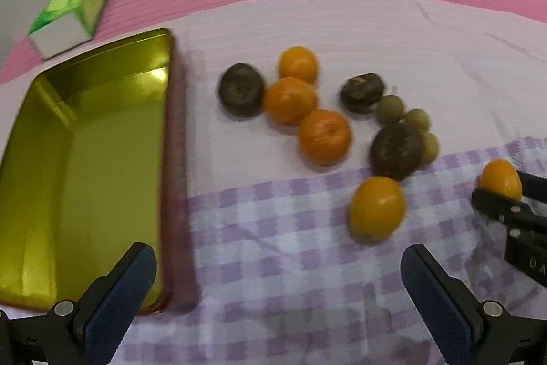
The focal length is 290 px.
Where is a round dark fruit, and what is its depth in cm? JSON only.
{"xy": [241, 85], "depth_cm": 22.3}
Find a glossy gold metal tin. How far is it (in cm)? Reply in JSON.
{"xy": [92, 173], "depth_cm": 21.9}
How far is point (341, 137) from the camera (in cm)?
19.4
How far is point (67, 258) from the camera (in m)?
0.182
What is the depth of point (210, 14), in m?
0.320
